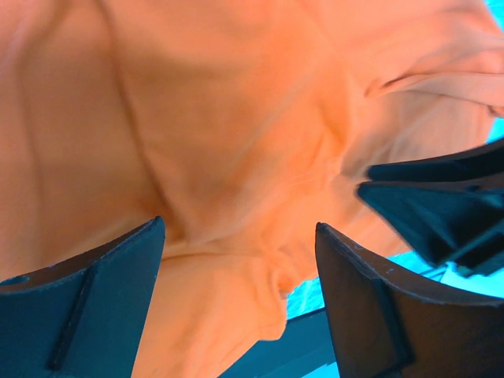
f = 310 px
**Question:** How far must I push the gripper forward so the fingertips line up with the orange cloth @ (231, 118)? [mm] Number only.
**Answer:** 72

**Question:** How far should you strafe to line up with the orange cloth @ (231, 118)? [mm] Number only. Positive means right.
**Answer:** -7

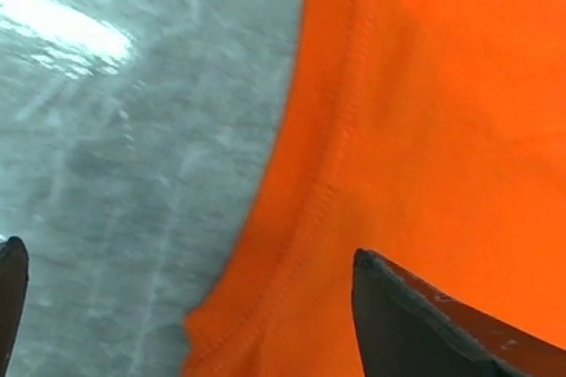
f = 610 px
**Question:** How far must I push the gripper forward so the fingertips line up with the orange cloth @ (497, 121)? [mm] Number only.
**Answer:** 114

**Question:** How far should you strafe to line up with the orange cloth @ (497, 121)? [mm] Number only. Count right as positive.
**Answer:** 132

